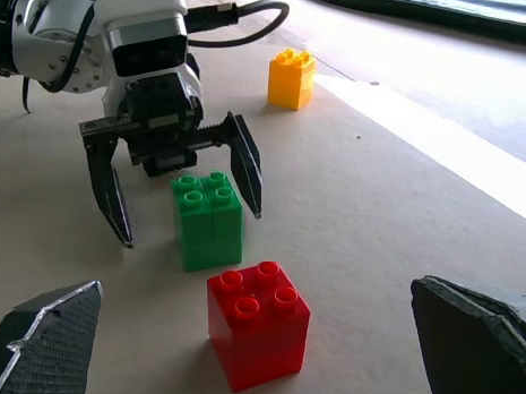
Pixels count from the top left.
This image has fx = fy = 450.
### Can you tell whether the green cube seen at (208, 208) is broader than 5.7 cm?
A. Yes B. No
B

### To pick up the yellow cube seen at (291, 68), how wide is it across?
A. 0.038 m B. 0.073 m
A

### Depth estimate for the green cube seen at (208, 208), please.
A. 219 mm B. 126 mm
A

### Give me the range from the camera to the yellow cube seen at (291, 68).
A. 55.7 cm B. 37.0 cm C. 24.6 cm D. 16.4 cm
B

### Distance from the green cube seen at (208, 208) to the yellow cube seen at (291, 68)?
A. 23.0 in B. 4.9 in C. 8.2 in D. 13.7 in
C

